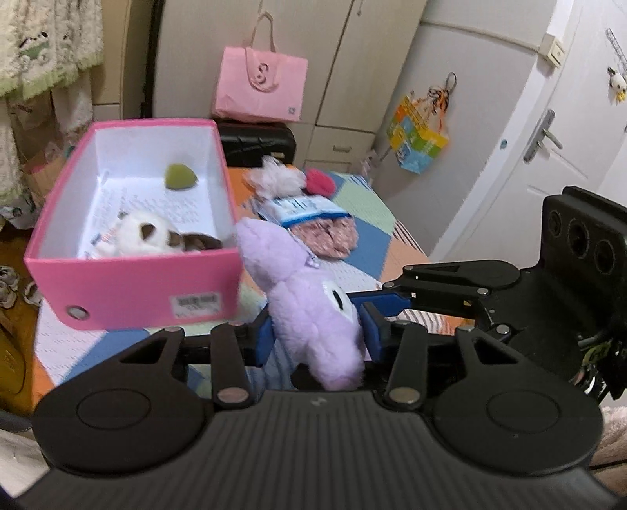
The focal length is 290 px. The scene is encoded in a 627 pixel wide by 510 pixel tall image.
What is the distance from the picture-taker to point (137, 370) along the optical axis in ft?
0.20

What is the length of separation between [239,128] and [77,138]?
0.68 meters

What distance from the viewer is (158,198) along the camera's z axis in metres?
0.40

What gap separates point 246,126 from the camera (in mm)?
981

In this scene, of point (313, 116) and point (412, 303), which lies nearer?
point (412, 303)

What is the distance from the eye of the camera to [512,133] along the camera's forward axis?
28.95 inches

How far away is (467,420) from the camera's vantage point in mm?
47

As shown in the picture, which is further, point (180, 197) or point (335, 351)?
point (180, 197)

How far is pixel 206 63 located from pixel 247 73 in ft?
0.58

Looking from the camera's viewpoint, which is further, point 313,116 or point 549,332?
point 313,116

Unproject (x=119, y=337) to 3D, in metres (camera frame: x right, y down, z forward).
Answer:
(-0.204, 0.098, 0.240)

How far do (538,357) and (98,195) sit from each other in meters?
0.54

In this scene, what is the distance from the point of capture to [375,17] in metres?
0.94

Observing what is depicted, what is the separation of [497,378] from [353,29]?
4.176ft

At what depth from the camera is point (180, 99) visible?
934 mm

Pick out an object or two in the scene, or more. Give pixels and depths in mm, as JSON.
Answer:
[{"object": "open pink box", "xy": [129, 290], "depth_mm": 213}, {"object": "red pompom", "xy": [319, 184], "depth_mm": 508}, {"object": "door", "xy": [549, 130], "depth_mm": 726}, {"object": "green sponge", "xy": [180, 177], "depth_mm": 421}, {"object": "black suitcase", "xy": [255, 143], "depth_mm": 963}, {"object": "purple plush toy", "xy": [310, 302], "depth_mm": 126}]

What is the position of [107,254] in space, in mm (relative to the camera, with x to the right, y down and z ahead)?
(-248, 15, 284)

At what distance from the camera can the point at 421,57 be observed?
1.06 meters
